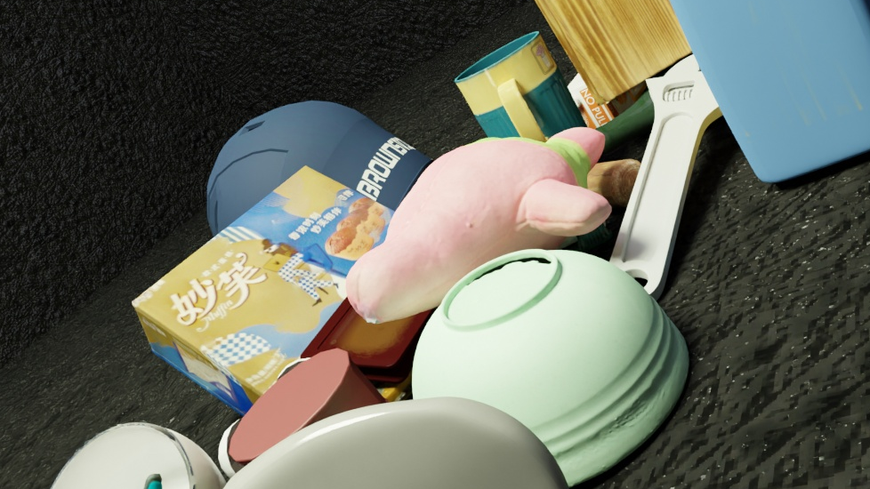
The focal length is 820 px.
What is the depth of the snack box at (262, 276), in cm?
69.0
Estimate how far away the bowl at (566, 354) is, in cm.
42.8
